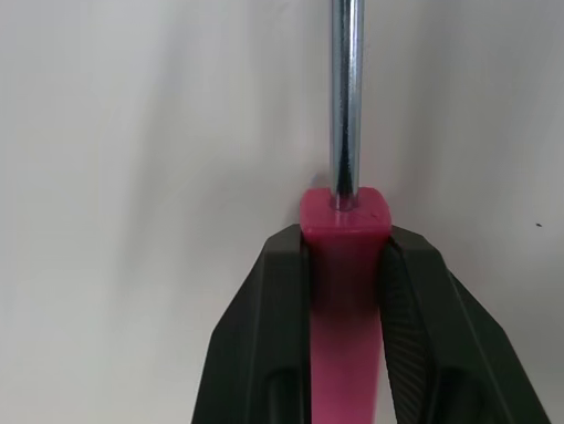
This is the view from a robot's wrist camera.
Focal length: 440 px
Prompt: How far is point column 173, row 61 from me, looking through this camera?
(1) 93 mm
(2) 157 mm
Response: (1) 93 mm

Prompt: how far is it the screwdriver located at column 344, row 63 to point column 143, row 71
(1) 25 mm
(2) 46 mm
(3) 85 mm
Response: (2) 46 mm

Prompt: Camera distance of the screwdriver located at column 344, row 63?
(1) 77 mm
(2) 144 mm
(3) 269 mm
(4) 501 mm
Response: (1) 77 mm

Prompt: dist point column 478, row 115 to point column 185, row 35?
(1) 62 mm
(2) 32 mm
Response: (1) 62 mm

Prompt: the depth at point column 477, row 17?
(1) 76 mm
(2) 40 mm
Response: (1) 76 mm

